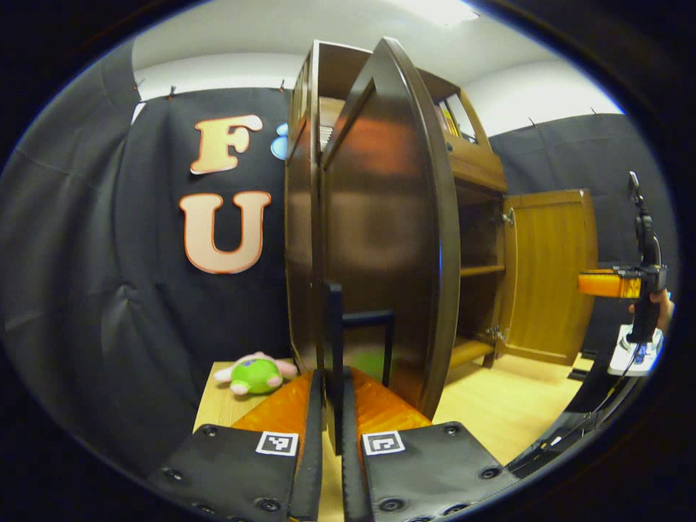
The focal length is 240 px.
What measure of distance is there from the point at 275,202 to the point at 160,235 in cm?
45.4

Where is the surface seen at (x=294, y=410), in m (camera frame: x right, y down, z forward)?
(-0.022, 0.075, 0.080)

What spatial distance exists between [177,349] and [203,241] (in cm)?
48.5

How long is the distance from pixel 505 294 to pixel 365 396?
0.634 m

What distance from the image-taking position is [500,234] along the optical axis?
1.849 ft

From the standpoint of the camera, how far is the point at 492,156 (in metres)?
0.509

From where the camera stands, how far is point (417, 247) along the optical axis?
10.0 centimetres

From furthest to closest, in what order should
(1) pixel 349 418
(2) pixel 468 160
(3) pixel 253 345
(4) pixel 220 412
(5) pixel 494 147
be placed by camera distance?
(3) pixel 253 345 > (5) pixel 494 147 > (2) pixel 468 160 > (4) pixel 220 412 > (1) pixel 349 418

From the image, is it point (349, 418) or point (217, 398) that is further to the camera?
point (217, 398)

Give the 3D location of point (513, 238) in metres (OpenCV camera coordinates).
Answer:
(0.460, -0.071, 0.520)

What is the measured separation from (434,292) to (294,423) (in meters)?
0.084

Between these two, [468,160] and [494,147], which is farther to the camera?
[494,147]

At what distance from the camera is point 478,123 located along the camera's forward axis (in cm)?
56.0

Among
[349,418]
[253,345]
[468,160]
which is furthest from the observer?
[253,345]

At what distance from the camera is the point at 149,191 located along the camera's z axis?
0.577 meters

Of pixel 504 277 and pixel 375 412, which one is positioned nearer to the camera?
pixel 375 412

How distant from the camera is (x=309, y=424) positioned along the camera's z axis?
6.9 cm

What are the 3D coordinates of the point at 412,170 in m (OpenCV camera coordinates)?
(0.031, -0.048, 0.097)

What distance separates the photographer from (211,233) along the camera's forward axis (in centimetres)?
66.8

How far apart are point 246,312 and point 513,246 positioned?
2.864 feet

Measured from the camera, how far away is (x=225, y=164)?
26.48 inches

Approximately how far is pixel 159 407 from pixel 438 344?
97.6cm

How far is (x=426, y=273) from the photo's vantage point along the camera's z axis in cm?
9.4
